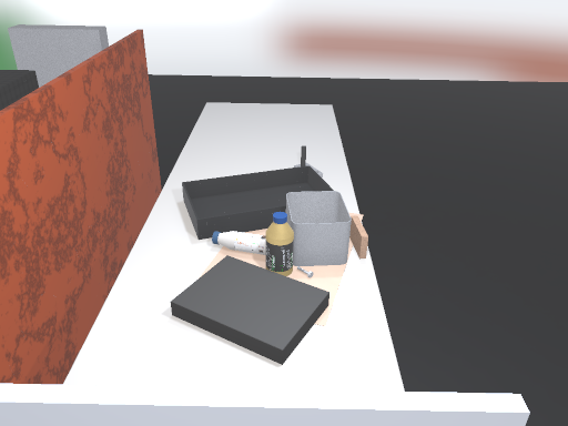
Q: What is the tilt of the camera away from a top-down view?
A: 61°
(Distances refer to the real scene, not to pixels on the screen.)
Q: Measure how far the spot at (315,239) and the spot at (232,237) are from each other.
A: 19.6cm
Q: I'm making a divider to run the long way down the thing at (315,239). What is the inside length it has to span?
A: 15.0cm
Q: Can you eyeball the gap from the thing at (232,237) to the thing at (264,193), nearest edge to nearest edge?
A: 2.3cm
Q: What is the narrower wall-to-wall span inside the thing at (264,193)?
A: 20.6cm
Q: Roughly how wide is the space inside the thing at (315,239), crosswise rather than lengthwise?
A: 12.7cm
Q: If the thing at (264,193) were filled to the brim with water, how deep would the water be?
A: 5.2cm
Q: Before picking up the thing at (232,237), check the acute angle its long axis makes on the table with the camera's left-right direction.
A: 15°
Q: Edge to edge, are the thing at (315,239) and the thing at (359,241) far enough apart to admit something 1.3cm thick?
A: Yes
